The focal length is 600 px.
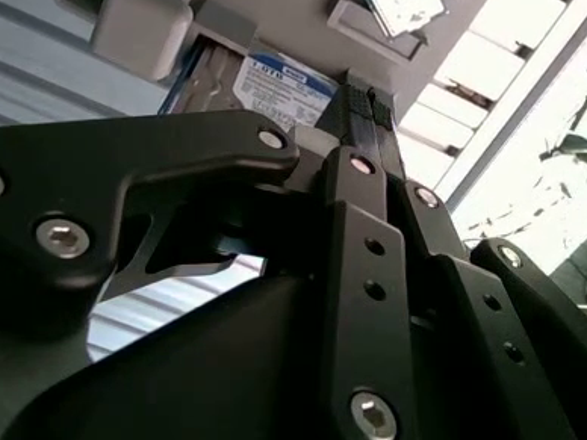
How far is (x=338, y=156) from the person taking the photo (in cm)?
12.2

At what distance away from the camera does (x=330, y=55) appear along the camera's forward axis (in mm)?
353

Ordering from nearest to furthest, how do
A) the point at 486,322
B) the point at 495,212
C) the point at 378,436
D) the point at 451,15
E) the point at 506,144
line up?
1. the point at 378,436
2. the point at 486,322
3. the point at 451,15
4. the point at 506,144
5. the point at 495,212

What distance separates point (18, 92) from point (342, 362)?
390mm

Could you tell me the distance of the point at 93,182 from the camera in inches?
3.21

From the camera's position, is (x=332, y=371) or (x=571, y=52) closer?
(x=332, y=371)

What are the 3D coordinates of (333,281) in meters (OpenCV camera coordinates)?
(0.006, 0.008, 0.084)

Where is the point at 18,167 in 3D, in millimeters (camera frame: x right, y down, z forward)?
(-35, -7, 78)

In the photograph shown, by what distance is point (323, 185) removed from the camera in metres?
0.12

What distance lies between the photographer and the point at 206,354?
0.07 m

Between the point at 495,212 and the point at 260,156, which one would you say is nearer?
the point at 260,156

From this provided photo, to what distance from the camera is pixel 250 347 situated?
0.251 feet

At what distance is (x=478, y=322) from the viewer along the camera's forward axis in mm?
89

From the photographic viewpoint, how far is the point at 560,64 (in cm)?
35.3

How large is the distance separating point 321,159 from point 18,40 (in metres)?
0.32

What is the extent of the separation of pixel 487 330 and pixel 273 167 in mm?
46

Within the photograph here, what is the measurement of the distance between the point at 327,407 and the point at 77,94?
37.5 centimetres

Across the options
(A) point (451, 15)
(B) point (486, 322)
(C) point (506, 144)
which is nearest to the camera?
(B) point (486, 322)

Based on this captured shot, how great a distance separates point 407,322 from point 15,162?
0.06 metres

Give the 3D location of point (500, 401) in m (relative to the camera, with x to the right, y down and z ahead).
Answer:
(0.027, 0.023, 0.077)

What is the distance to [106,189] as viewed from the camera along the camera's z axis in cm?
8.2

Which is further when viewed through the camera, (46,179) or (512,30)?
(512,30)

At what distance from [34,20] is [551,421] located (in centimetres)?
37.7
